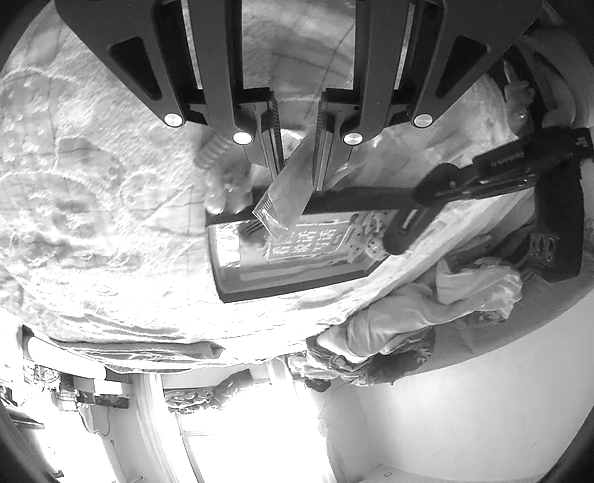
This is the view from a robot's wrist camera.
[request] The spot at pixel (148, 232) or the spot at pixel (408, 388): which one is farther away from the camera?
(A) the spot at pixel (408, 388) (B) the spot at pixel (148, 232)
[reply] A
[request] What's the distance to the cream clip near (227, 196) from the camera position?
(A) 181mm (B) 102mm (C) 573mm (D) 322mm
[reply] A
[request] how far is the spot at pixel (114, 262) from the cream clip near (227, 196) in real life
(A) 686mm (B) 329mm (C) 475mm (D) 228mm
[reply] D
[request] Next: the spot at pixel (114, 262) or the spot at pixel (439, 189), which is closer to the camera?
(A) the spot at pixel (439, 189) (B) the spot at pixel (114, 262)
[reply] A
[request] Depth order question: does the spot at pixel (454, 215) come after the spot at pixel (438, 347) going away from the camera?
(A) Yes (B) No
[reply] B
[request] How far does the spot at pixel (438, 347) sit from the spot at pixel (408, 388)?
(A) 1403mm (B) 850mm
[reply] B
